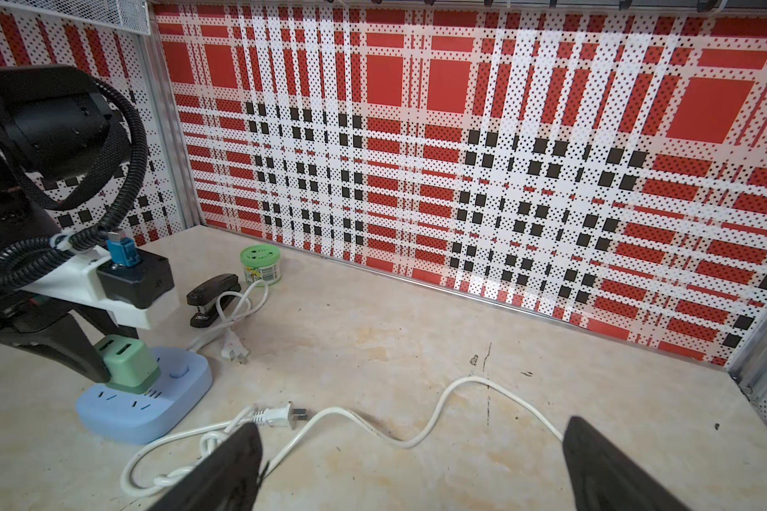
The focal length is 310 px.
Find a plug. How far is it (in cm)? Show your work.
Location: (125, 361)
Opposite edges: (120, 335), (138, 393)
Apparent size = √((138 − 120)² + (393 − 335)²) = 61 px
Actual size ≈ 5.4 cm
Depth = focal length × actual size ÷ apparent size = 310 × 5.4 ÷ 61 = 27.4 cm
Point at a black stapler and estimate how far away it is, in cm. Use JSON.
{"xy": [212, 294], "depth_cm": 47.6}
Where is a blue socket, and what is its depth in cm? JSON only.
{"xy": [156, 401], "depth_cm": 32.5}
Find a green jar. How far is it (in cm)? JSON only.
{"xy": [260, 264], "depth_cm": 54.5}
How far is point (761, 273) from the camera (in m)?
0.457
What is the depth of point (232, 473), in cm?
8.0
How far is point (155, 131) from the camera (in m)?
0.701
